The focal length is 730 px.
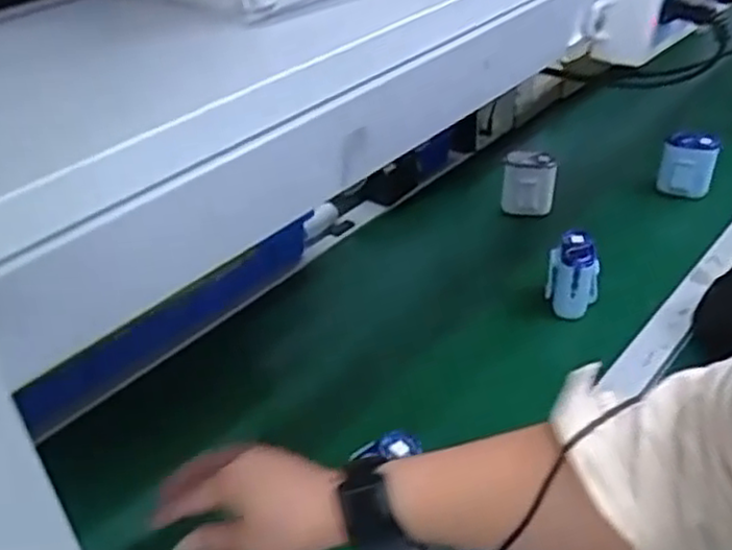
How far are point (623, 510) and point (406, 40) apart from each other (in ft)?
0.880

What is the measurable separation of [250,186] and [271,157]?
0.014m

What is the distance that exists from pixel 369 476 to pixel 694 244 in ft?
3.094

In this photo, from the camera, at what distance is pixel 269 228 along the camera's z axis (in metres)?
0.286

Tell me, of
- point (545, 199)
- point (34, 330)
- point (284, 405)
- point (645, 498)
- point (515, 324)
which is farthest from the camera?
point (545, 199)

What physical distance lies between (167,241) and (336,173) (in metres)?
0.085

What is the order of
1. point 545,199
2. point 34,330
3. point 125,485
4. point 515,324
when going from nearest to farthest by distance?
1. point 34,330
2. point 125,485
3. point 515,324
4. point 545,199

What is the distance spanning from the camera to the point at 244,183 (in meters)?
0.267

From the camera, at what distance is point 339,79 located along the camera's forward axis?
0.292 m

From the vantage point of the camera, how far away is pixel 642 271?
1214 millimetres

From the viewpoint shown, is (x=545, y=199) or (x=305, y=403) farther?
(x=545, y=199)

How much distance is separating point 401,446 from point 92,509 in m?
0.292

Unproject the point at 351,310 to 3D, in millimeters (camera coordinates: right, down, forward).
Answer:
(-22, 55, 1128)

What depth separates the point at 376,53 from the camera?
30.6 cm

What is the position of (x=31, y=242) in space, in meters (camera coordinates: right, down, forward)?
(-0.097, -0.009, 0.208)

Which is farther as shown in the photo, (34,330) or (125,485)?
(125,485)

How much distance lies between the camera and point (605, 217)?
1190 millimetres

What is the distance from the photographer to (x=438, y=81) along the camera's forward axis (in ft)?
1.134

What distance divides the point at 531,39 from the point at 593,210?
827 millimetres

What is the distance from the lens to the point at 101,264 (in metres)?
0.230

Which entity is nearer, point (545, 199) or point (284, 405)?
point (284, 405)

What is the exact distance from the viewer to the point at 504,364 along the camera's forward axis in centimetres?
87.4

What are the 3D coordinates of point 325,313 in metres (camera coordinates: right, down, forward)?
(-0.061, 0.058, 1.101)
